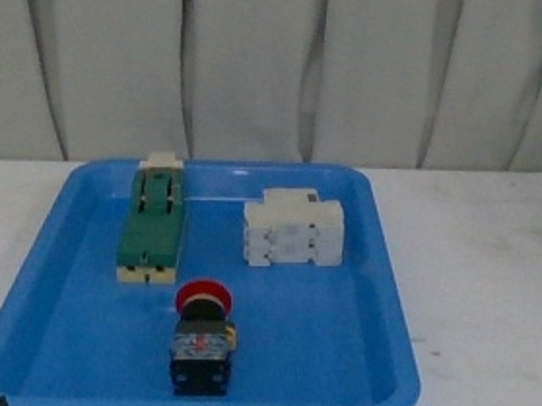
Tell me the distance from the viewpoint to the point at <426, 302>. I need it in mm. Approx. 586 mm
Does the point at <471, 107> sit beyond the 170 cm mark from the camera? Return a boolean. False
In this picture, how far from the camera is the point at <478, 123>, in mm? Approx. 740 mm
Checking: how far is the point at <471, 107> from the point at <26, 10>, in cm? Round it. Approx. 41 cm
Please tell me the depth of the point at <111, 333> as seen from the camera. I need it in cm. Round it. Approx. 53 cm
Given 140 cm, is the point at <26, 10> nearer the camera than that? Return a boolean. True
